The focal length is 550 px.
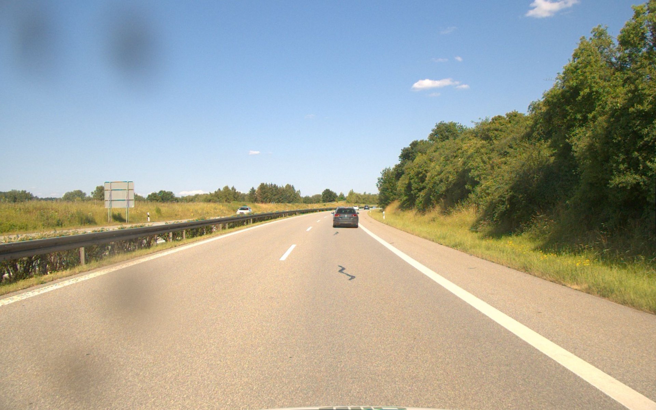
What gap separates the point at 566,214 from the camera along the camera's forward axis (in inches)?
884

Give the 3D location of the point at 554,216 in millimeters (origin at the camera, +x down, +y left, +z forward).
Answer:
(609, -9372, 23449)

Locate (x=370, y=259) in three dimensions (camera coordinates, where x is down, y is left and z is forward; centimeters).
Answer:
(159, -107, 1590)

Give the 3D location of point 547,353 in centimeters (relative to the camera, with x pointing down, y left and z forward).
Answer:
(154, -228, 588)

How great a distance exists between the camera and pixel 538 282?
11.4 metres

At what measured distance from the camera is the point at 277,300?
896 centimetres

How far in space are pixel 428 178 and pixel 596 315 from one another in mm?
43667

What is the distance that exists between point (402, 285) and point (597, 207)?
36.8 ft

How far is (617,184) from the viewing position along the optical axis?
51.3 feet

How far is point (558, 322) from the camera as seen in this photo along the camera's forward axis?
7516 millimetres

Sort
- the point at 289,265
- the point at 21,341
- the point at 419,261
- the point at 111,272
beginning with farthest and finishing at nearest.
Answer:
the point at 419,261
the point at 289,265
the point at 111,272
the point at 21,341

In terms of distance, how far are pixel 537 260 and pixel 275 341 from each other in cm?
901

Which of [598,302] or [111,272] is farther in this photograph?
[111,272]

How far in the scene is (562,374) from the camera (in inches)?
204

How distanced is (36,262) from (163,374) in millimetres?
8618

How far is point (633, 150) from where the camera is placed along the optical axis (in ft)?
49.6

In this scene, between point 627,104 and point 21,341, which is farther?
point 627,104

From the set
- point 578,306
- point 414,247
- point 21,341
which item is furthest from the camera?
point 414,247

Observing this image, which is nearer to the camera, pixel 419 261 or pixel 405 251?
pixel 419 261

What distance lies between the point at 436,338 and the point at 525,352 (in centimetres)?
103

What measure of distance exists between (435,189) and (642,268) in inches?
1428

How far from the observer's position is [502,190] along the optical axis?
25.3m

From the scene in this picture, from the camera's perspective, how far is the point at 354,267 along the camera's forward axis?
13778mm
